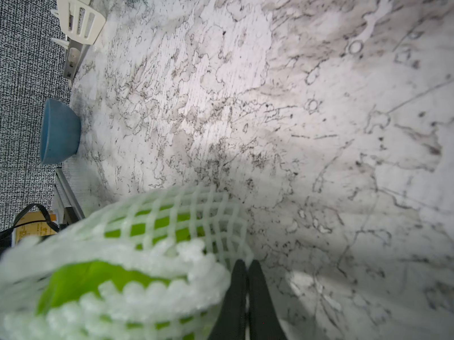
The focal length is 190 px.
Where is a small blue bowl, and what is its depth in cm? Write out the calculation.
Position in the image: (60, 130)
Edge pixels: (57, 163), (63, 103)
Size in pixels = √((63 − 57)² + (163 − 103)²) = 60 px
Actual size ≈ 10.7 cm
Depth = focal length × actual size / size in pixels = 190 × 10.7 / 60 = 33.9 cm
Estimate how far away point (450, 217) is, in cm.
6.2
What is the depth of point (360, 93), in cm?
8.0
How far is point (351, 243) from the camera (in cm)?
7.8
